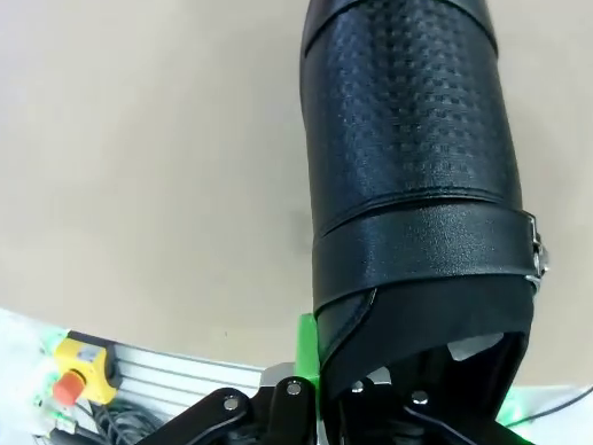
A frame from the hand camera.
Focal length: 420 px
<question>Of pixel (13, 381) and pixel (357, 70), which is a longer way from the camera?</question>
<answer>pixel (13, 381)</answer>
<question>Pixel (531, 285) and pixel (523, 100): distance?</question>
<answer>6.9 inches</answer>
<question>Find the distance between pixel (13, 381) and pixel (357, 70).</question>
<answer>24.2 inches</answer>
